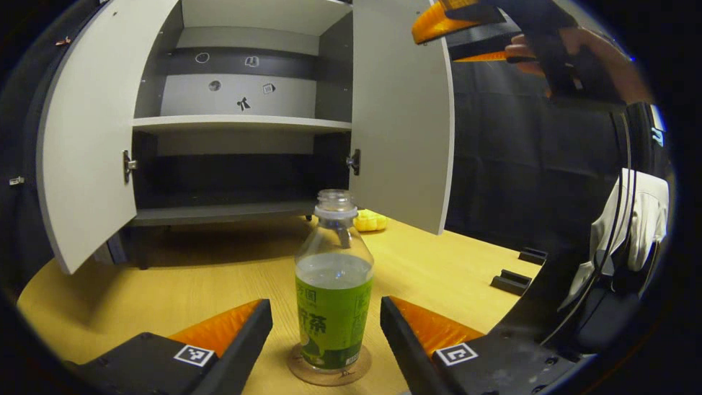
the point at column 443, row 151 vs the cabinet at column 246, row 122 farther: The cabinet at column 246, row 122.
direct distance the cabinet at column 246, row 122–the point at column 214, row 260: 34.6 cm.
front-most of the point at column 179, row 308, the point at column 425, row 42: The point at column 425, row 42.
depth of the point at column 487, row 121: 109.2 cm.
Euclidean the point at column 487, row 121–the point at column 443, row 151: 110.3 cm.
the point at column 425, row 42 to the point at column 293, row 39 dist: 67.5 cm.
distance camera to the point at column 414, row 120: 34.7 cm.
